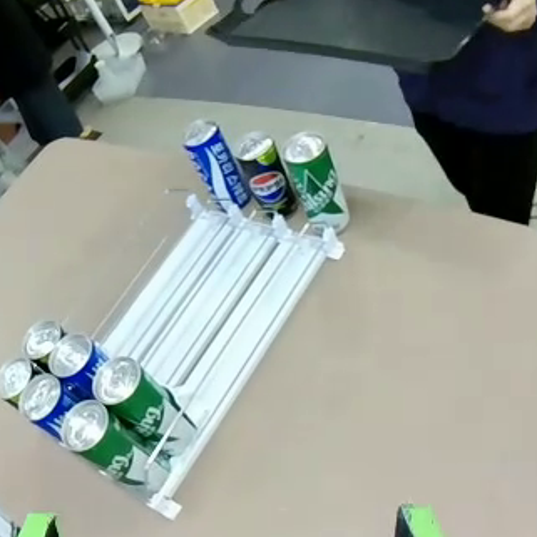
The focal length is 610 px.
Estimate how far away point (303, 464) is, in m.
0.608
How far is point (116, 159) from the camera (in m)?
1.026
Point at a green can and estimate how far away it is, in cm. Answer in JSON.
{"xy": [124, 387], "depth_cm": 55.7}
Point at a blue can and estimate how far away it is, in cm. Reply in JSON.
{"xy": [76, 358], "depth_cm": 59.9}
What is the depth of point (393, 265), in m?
0.697
